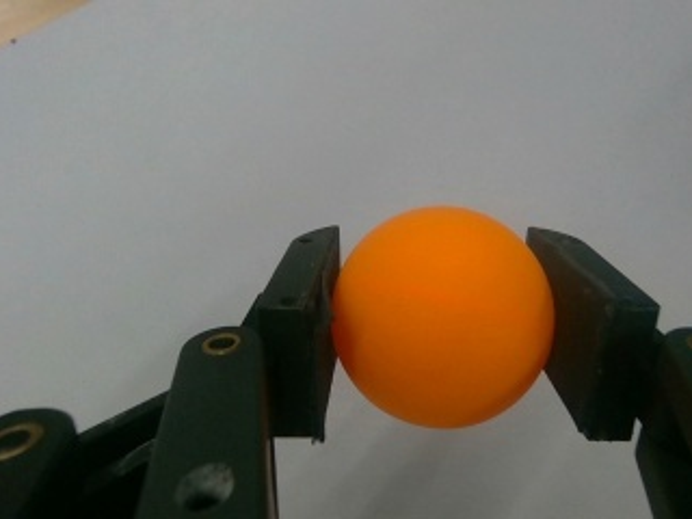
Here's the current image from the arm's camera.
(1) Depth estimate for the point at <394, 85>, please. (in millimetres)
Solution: 226 mm
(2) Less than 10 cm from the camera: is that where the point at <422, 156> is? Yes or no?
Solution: no
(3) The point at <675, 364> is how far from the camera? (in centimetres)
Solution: 6.3 cm
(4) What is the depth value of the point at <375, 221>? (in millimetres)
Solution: 184 mm
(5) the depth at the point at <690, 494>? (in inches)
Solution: 2.4 in
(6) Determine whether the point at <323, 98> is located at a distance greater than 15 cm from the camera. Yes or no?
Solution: yes
